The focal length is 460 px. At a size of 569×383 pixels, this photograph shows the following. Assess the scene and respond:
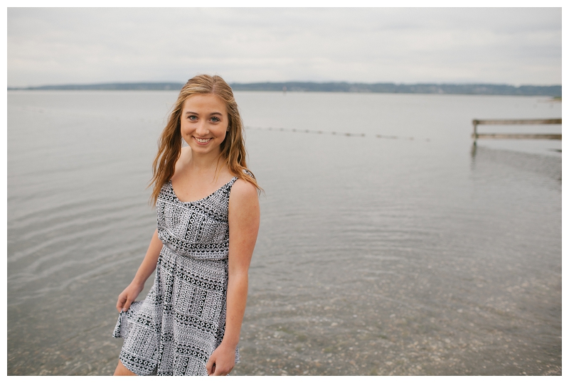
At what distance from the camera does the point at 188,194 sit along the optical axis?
229cm

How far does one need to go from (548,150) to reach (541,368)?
19978 mm

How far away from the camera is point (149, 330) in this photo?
2.46 metres

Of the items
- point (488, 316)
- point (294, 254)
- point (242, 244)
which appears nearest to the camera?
point (242, 244)

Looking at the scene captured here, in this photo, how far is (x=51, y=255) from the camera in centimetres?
680

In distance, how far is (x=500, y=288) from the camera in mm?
5879

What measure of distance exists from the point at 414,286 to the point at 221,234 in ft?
14.2

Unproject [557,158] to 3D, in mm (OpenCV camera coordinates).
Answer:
(11081, -1329, 18828)

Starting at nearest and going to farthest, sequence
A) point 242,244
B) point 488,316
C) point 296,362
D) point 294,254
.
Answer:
1. point 242,244
2. point 296,362
3. point 488,316
4. point 294,254

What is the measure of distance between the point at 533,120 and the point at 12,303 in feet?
69.7

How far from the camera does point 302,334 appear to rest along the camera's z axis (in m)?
4.78

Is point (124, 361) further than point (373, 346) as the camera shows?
No

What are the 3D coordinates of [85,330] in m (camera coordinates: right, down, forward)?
(-2.08, 1.46, 4.84)

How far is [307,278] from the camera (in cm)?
623

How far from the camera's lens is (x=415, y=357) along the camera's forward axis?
4395 millimetres

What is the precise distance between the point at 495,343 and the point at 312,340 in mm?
1817

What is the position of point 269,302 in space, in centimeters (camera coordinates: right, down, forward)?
(-17, 132, 552)

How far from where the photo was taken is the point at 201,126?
2176mm

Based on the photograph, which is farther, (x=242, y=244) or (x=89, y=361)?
(x=89, y=361)

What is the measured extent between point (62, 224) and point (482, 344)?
7018mm

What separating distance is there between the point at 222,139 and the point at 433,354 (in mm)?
3323

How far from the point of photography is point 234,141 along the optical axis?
227cm

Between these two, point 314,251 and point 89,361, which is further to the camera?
point 314,251
